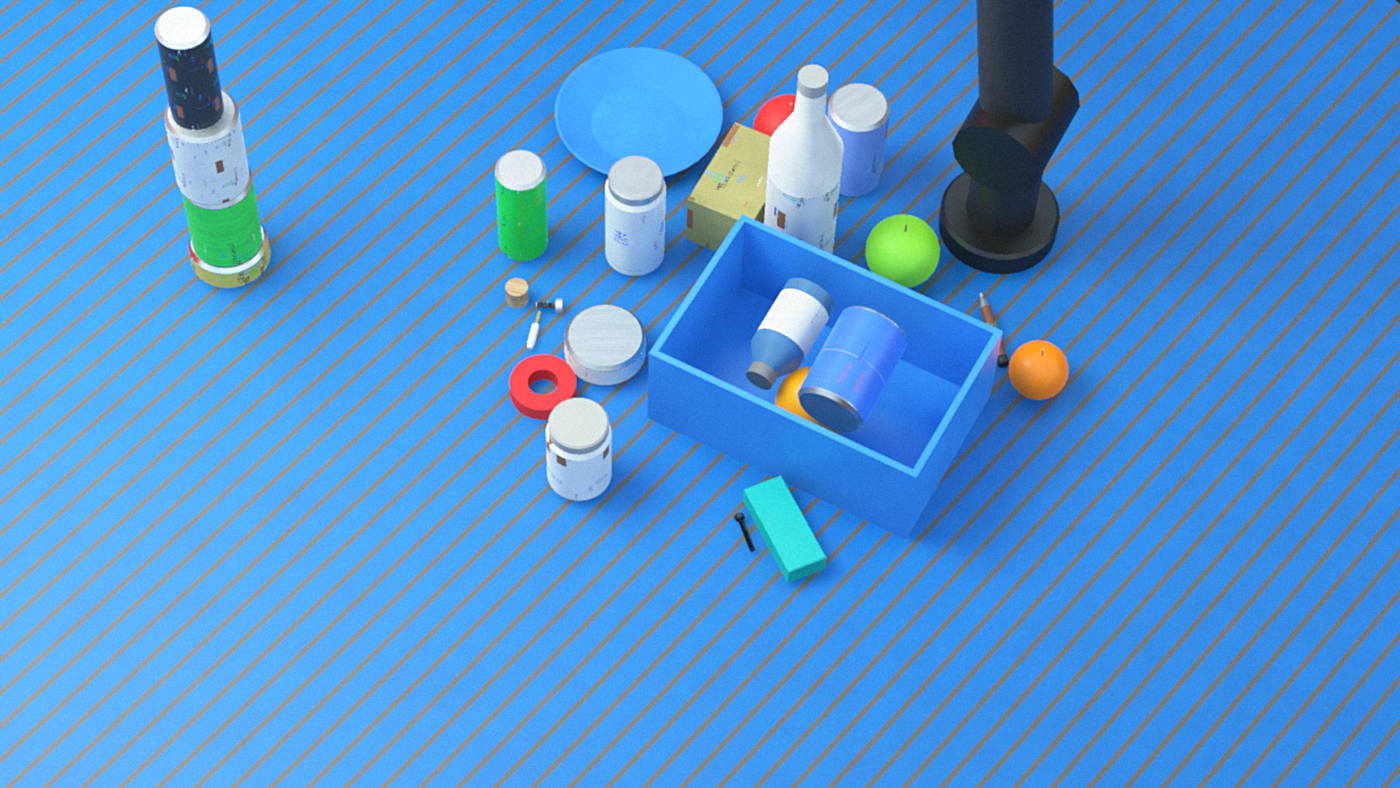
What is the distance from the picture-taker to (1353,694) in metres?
2.93

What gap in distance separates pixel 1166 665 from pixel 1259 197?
60.2cm

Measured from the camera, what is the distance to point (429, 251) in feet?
10.47

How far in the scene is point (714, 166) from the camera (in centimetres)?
317.3

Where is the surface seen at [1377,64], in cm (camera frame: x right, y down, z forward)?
(77.0, -37.4, 336.9)

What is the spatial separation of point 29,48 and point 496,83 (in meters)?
0.53

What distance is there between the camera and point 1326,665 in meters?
2.94

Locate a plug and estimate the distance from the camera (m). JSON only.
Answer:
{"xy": [533, 332], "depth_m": 3.128}

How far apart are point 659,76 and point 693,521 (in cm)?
57.4

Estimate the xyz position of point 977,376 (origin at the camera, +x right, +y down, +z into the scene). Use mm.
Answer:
(279, -18, 2985)

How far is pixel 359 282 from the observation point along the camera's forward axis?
3.17 metres

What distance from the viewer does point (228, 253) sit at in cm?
310.6

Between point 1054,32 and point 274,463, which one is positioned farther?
point 1054,32

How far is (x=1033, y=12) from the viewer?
9.503 ft

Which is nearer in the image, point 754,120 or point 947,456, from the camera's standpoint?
point 947,456

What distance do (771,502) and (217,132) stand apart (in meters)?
0.67

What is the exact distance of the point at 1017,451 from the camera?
10.078ft

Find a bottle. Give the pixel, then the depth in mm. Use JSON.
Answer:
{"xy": [788, 331], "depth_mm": 3012}
